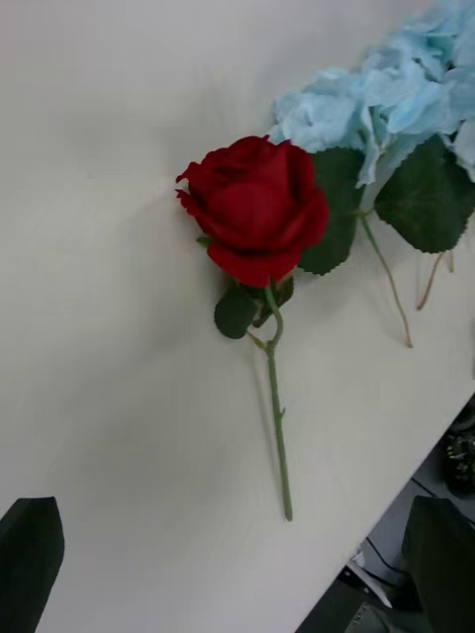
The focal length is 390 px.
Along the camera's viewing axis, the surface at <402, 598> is 632 mm out.
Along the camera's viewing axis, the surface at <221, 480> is 298 mm out.
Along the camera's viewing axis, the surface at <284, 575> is 357 mm out.
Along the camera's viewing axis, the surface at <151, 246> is 245 mm out.
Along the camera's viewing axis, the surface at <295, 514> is 357 mm out.
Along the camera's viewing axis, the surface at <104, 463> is 241 mm out.
